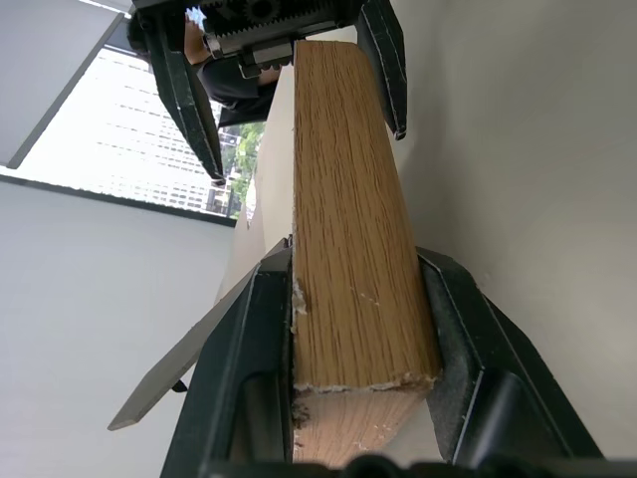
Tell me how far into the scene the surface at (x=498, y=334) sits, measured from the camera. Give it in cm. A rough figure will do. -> Approx. 7cm
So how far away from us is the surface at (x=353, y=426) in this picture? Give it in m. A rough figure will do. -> Approx. 0.08m
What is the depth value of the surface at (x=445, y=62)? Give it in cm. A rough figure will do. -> Approx. 14cm
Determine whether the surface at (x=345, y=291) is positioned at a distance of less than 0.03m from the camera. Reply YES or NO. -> NO
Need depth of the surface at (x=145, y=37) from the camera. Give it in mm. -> Approx. 145mm
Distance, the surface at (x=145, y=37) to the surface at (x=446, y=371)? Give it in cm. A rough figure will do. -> Approx. 15cm
